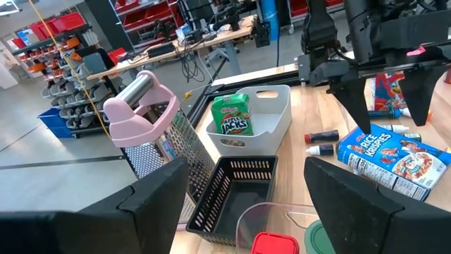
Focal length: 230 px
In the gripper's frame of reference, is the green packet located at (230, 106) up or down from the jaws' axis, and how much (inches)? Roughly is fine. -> You'd move 2 inches down.
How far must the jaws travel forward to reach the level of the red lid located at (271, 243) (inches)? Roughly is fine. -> Looks like 3 inches.
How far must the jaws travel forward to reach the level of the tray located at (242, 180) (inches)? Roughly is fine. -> Looks like 11 inches.
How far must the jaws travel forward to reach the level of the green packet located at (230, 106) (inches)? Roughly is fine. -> Looks like 14 inches.
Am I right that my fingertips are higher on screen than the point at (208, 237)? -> Yes.
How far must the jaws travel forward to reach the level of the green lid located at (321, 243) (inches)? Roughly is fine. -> Looks like 2 inches.
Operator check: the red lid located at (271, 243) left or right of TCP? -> Should be right.
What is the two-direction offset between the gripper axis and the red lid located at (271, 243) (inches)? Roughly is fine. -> The sideways and vertical offset from the gripper's axis to the red lid located at (271, 243) is 1 inch to the right and 6 inches down.
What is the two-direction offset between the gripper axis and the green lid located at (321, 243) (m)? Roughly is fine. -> Move 0.07 metres to the right and 0.11 metres down.
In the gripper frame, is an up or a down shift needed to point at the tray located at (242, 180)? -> In the gripper's own frame, pointing straight at the tray located at (242, 180) requires the gripper to move down.
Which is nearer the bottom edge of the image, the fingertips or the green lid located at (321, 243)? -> The green lid located at (321, 243) is closer to the bottom edge than the fingertips.
